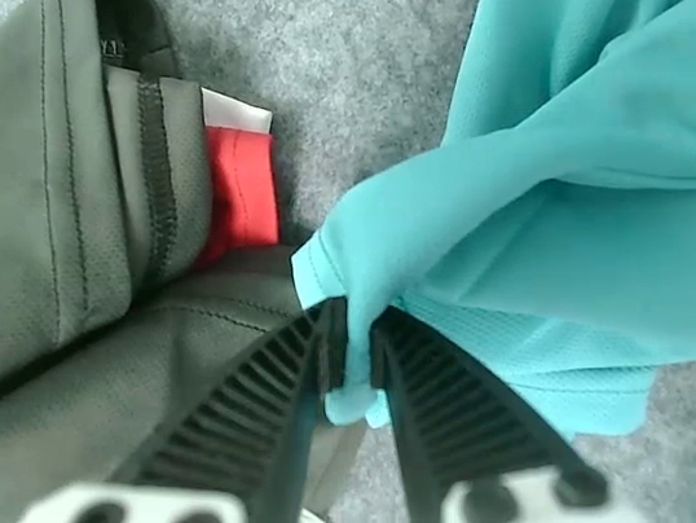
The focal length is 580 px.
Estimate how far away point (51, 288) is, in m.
0.144
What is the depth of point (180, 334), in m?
0.160
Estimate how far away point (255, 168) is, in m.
0.179
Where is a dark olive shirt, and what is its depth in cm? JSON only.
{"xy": [65, 198], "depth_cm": 15.6}
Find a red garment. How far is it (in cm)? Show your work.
Location: (238, 193)
Opposite edges: (238, 247), (242, 102)
Span in pixels = √((242 − 238)² + (247 − 102)²) = 145 px
Real span ≈ 4.8 cm
Depth = focal length × real span / span in pixels = 580 × 4.8 / 145 = 19.2 cm
